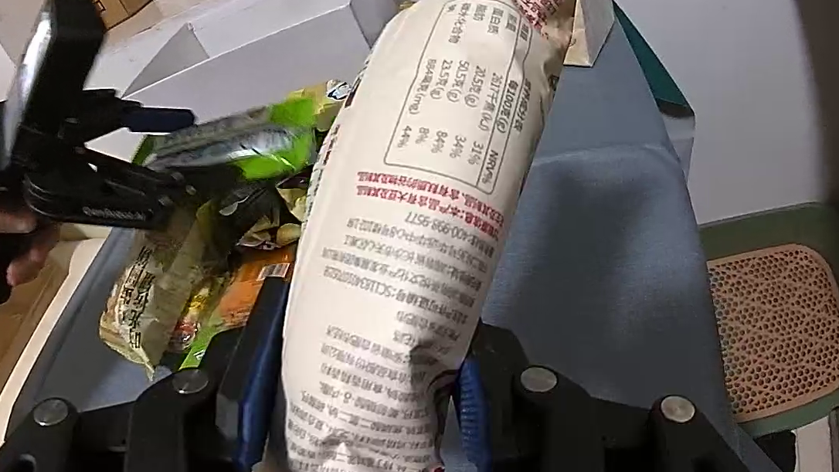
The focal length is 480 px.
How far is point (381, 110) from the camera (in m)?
0.093
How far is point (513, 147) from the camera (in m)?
0.086
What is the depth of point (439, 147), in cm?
8.4
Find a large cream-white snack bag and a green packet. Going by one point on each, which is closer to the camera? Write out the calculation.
Large cream-white snack bag: at (415, 222), depth ≈ 8.1 cm
Green packet: at (245, 148), depth ≈ 30.2 cm
Depths: 8.1 < 30.2
Closer to the camera: large cream-white snack bag
